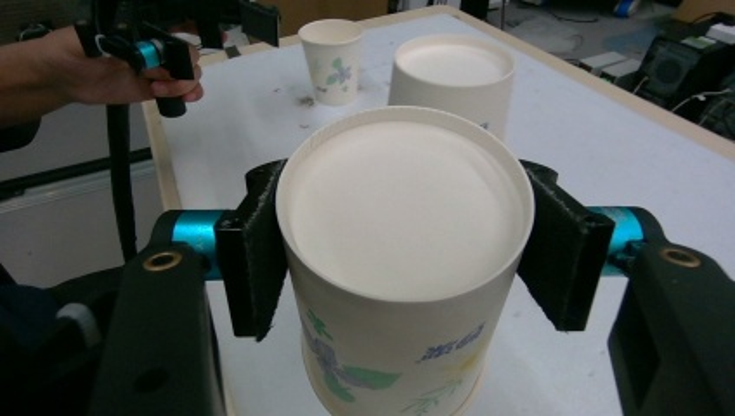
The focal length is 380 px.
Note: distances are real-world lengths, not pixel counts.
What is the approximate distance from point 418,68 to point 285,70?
424 mm

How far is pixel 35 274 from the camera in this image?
1046 millimetres

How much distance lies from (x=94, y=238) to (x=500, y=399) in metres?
1.284

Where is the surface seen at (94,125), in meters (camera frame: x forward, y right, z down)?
(1.530, -1.117, -0.335)

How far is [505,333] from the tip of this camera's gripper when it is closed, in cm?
18.3

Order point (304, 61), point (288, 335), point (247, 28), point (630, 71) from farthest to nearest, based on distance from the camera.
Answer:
point (630, 71) > point (304, 61) > point (247, 28) > point (288, 335)

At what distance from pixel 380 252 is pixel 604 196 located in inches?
13.44

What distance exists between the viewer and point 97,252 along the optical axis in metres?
1.097

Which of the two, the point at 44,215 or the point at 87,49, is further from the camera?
the point at 44,215

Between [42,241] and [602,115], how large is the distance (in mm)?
1446

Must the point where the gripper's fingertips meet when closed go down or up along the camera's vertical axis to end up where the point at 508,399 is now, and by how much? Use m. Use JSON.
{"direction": "down", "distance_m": 0.109}

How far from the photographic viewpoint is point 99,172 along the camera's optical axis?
1341mm

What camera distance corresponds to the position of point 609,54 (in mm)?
1651

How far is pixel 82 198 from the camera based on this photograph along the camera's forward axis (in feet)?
4.106

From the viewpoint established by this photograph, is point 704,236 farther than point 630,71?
No

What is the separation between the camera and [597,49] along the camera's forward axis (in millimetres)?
2047

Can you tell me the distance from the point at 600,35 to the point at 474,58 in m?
2.578

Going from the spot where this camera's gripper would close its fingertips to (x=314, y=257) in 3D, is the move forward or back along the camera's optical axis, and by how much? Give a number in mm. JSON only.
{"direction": "back", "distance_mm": 31}

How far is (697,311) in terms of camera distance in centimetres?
5.6

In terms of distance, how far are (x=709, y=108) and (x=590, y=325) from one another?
161.3cm

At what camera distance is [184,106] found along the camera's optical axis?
0.340 m

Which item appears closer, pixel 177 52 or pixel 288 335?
pixel 177 52

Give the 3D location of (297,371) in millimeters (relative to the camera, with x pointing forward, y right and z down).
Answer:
(239, -45, 105)

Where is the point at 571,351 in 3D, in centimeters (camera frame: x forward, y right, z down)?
(24.6, 13.4, 9.4)

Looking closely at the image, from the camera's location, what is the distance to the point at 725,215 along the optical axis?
32.6 centimetres

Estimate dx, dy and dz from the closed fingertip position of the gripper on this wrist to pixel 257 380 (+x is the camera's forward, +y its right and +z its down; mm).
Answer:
(124, -78, 103)

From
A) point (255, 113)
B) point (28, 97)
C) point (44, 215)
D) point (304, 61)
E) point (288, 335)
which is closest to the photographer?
point (288, 335)
